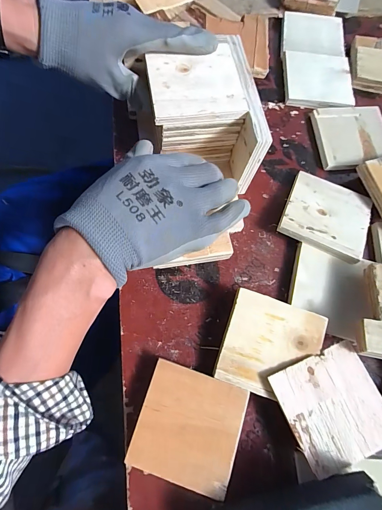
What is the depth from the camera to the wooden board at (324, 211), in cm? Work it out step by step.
Edges: (286, 201), (367, 232)
Real size across the view ≈ 9.9 cm
Apparent size = √((367 − 286)² + (232 − 201)²) = 87 px
Focal length ≈ 290 px
Depth = focal length × real size / apparent size = 290 × 9.9 / 87 = 33.0 cm
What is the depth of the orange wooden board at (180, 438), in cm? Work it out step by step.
Edges: (208, 376), (172, 483)
Real size across the view ≈ 10.4 cm
Apparent size = √((208 − 172)² + (483 − 376)²) = 113 px
Depth = focal length × real size / apparent size = 290 × 10.4 / 113 = 26.7 cm
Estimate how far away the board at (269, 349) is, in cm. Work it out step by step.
Edges: (228, 322), (319, 353)
Real size across the view ≈ 9.1 cm
Apparent size = √((319 − 228)² + (353 − 322)²) = 96 px
Depth = focal length × real size / apparent size = 290 × 9.1 / 96 = 27.5 cm
